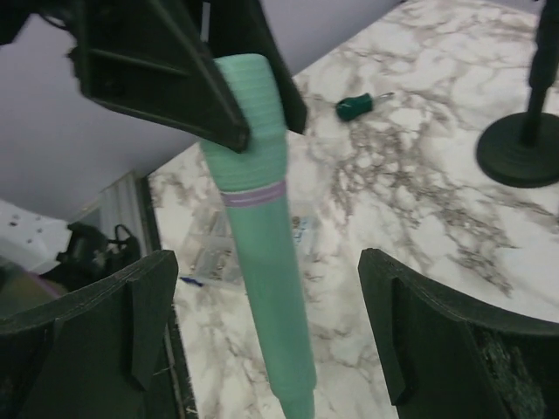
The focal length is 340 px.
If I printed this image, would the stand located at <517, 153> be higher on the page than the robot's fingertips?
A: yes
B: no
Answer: A
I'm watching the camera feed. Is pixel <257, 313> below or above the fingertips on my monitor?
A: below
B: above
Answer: A
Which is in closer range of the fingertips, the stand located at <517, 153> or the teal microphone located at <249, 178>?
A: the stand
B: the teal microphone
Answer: B
